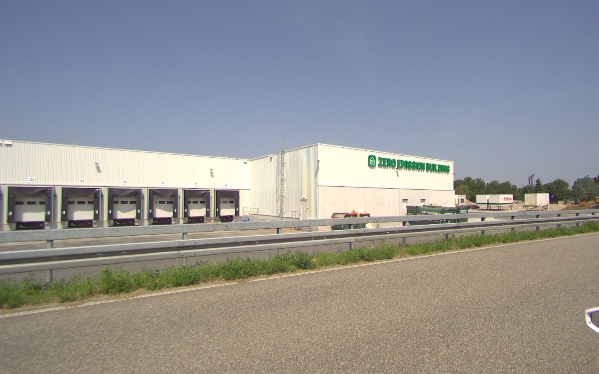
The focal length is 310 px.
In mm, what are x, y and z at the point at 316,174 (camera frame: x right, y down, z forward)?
(1466, -1478, 30796)

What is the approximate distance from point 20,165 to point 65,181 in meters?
3.77

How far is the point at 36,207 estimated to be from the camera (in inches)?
1217

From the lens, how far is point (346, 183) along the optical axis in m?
32.9

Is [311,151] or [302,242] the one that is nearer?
[302,242]

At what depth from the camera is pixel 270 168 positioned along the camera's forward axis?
38668mm

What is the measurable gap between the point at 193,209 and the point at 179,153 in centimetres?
710

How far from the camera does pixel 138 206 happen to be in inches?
1388

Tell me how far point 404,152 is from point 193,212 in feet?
91.9

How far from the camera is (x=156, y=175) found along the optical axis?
3703cm

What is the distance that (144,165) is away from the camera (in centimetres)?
3630

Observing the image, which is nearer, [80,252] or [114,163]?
[80,252]

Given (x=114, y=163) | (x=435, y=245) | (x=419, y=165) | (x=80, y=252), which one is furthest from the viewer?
(x=419, y=165)

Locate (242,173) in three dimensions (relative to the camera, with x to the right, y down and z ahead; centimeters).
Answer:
(-834, -220, 4346)

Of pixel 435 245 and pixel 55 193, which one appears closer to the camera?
pixel 435 245

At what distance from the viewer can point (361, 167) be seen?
34.4 meters

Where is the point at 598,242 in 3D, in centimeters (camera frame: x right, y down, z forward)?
(892, 155, 924)

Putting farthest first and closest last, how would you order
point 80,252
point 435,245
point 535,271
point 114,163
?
point 114,163, point 80,252, point 435,245, point 535,271

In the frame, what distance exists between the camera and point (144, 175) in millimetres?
36307

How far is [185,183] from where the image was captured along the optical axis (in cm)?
3898

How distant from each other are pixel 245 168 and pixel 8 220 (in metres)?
25.3

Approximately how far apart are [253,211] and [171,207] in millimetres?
10370

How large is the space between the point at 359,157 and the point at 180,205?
2268 cm
